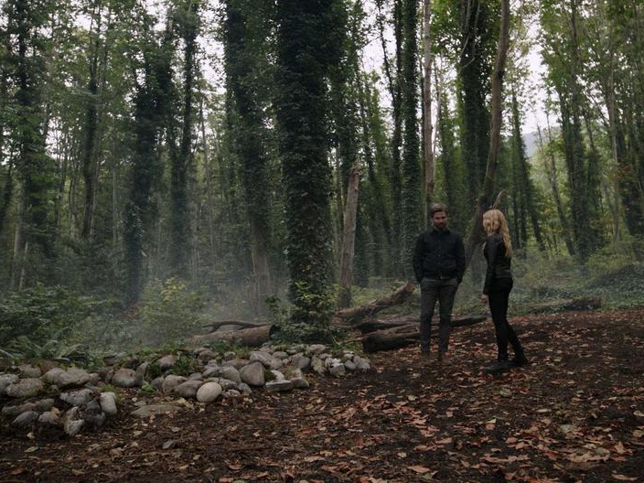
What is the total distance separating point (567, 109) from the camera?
2644cm

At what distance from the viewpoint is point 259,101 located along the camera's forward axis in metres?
15.7

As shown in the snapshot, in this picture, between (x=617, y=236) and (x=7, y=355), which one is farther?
(x=617, y=236)

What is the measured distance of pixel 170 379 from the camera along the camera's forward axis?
5.83 metres

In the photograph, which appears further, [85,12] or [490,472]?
[85,12]

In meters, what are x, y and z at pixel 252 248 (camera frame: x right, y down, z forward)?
(-2.70, 0.27, 16.90)

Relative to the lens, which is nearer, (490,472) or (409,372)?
(490,472)

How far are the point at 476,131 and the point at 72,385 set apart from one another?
21220 mm

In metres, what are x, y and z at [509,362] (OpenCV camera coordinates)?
(2.64, 1.71, 5.99)

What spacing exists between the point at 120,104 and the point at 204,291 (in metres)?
10.5

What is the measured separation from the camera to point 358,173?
14783 mm

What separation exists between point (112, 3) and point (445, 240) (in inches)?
877

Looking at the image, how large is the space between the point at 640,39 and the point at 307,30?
16636 mm

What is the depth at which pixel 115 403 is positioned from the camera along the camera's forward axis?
4749mm

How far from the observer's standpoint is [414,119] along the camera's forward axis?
1721 cm

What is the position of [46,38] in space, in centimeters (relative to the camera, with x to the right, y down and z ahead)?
(-1174, -864, 1853)

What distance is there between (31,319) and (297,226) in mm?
5663

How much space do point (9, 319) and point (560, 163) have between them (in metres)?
54.1

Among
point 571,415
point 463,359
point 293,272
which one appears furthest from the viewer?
point 293,272

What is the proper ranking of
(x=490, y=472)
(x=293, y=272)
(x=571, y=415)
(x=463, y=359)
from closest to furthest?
(x=490, y=472) < (x=571, y=415) < (x=463, y=359) < (x=293, y=272)

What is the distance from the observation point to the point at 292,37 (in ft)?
34.0

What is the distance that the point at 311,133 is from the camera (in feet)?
33.3

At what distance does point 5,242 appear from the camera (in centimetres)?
2841
